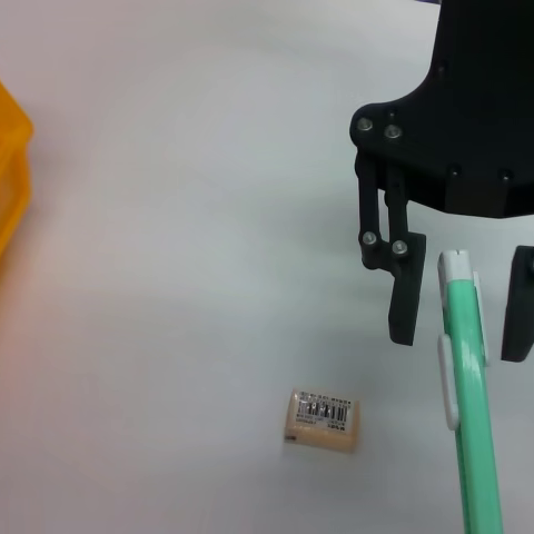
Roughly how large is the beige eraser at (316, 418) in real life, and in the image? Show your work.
Real size ≈ 3.3 cm
Edge pixels: (287, 413), (357, 426)
Size in pixels = sqrt((357 - 287)^2 + (426 - 413)^2) = 71 px
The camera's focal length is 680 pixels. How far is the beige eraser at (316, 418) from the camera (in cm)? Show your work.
Distance from the camera = focal length * real size / size in pixels = 680 * 3.3 / 71 = 31.6 cm
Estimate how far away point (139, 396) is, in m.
0.32
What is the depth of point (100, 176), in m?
0.41
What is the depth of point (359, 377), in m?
0.34
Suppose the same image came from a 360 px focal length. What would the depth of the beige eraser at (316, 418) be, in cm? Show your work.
Distance from the camera = focal length * real size / size in pixels = 360 * 3.3 / 71 = 16.7 cm
